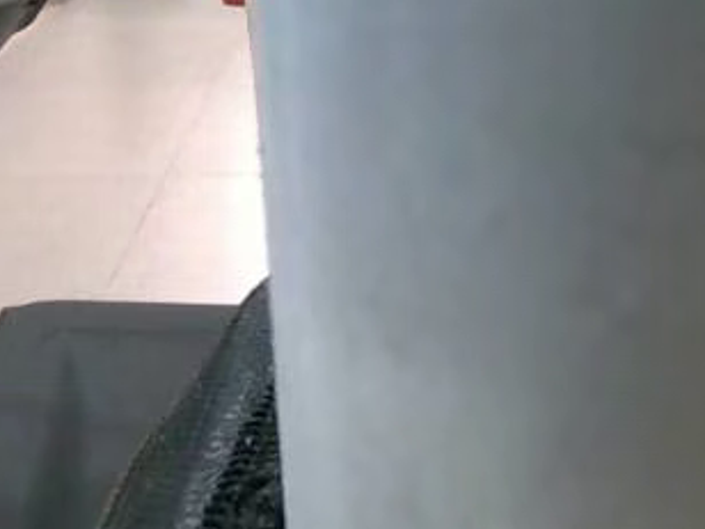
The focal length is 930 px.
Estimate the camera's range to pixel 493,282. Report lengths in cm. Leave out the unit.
5.2
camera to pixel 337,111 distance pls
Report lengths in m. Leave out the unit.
0.052
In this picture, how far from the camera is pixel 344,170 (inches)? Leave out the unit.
2.1
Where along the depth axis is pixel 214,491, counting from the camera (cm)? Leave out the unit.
6.8
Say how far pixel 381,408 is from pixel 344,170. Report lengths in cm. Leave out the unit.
1.6
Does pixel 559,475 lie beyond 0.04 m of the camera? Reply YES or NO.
YES
